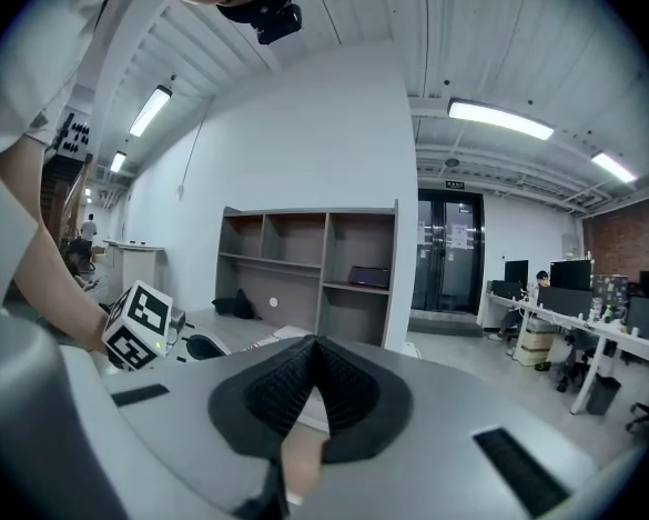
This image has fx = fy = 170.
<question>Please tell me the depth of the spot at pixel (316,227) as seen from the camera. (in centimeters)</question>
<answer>I'd estimate 78.9 cm.</answer>
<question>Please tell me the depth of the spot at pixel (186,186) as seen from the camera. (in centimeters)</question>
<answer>Its depth is about 122.8 cm.</answer>
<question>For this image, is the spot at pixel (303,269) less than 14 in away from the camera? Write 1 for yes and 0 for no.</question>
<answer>0</answer>
